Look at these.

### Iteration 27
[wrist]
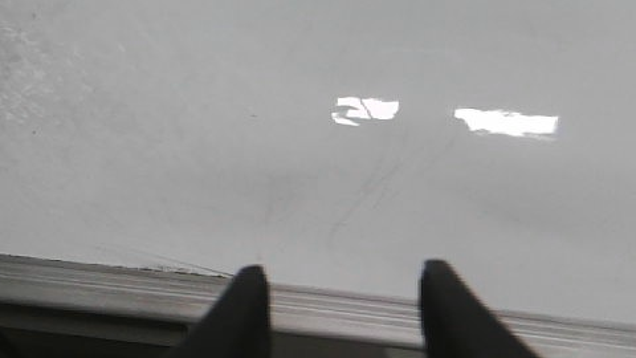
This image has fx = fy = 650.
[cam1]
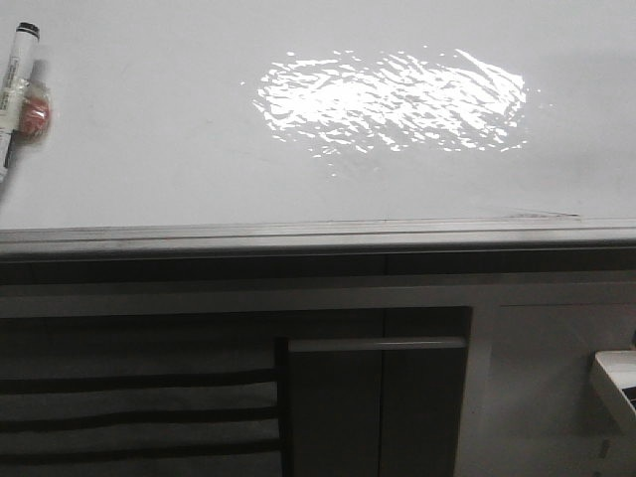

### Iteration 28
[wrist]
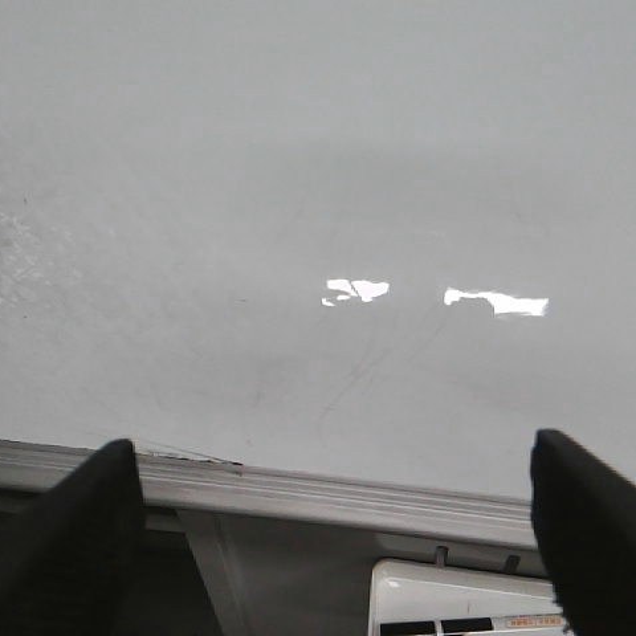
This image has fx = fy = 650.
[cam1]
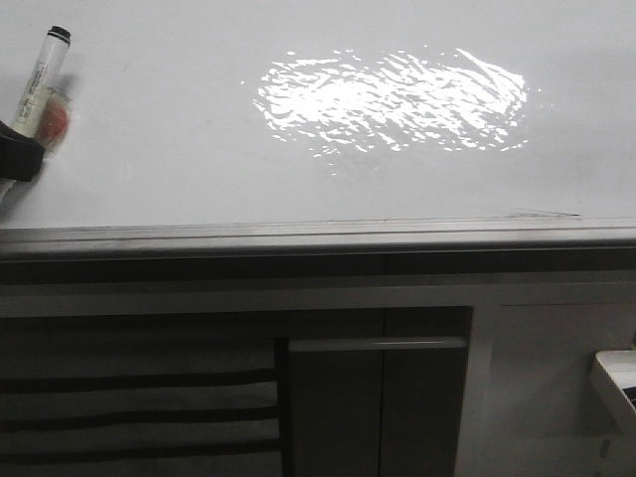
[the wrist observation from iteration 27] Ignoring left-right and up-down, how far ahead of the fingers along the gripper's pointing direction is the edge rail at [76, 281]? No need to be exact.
14 centimetres
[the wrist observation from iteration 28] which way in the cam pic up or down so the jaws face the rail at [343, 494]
down
